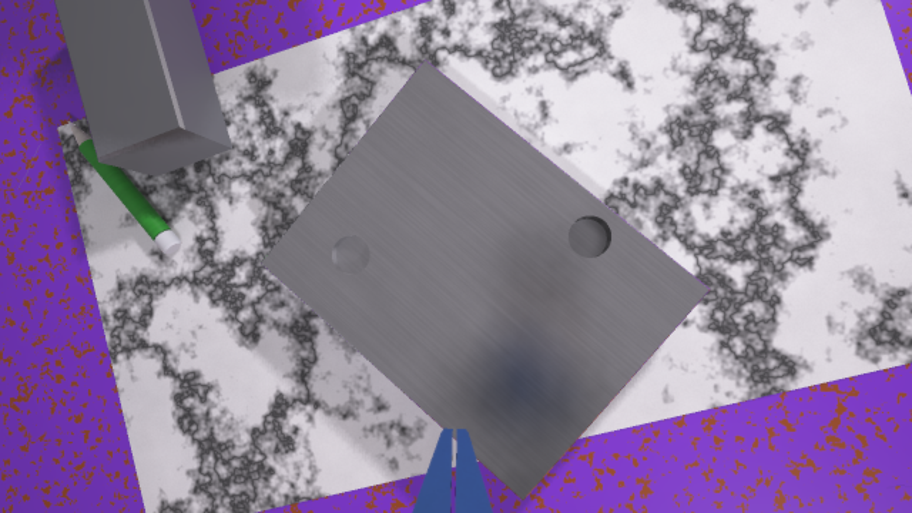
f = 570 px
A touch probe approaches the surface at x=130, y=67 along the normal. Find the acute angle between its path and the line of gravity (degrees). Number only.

0

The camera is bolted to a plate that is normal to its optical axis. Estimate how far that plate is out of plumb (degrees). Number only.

82

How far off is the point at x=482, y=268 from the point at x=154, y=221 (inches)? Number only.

7

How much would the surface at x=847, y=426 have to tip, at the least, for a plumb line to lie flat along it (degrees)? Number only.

90

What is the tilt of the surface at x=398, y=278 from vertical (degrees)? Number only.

90

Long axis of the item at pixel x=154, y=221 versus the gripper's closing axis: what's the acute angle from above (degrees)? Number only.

47

